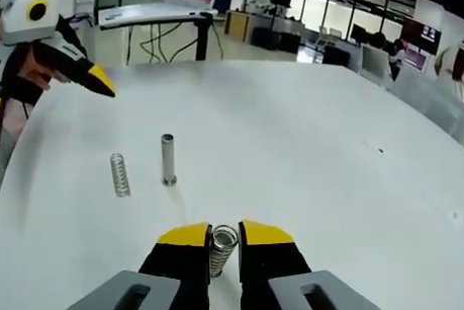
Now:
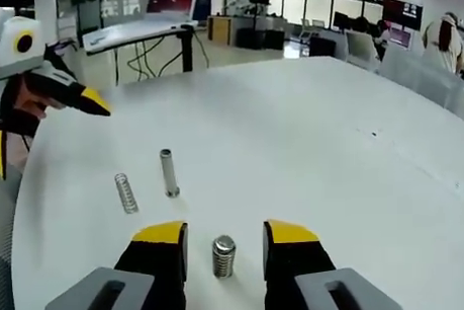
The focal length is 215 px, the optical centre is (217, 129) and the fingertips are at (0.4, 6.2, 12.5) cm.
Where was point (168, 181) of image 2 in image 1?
[166, 168]
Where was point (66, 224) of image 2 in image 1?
[53, 199]
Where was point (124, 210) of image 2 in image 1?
[115, 193]
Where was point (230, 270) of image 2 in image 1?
[220, 270]
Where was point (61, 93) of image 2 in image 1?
[67, 67]
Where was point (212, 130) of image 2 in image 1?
[218, 121]
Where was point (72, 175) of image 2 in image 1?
[67, 149]
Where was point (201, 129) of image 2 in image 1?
[207, 118]
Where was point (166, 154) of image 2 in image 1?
[168, 139]
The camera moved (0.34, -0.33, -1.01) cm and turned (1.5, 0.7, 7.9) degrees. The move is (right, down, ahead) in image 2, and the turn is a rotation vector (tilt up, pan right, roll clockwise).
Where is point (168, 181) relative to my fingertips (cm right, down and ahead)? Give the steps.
Same point in image 1: (166, 168)
Lens distortion: small
With the camera's turn undone = (166, 168) rotated by (-1.5, -0.7, -7.9) degrees = (169, 181)
Shift in x = 169 - 168 = 1 px, too small to triangulate
Depth by eye ≈ 21.9 cm
Right of the camera ≈ -5.3 cm
Down from the camera ≈ 5.5 cm
From the fingertips = (right, down, depth) - fingertips = (-5.3, 5.5, 21.9) - (0.4, 6.2, 12.5) = (-5.7, -0.7, 9.4) cm
Between the fingers? no
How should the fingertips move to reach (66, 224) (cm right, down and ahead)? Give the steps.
Same point in image 1: (53, 199)
Lens distortion: too large to triangulate
Depth by eye ≈ 17.6 cm
Right of the camera ≈ -16.7 cm
Down from the camera ≈ 10.5 cm
From the fingertips = (right, down, depth) - fingertips = (-16.7, 10.5, 17.6) - (0.4, 6.2, 12.5) = (-17.1, 4.3, 5.1) cm
Between the fingers? no
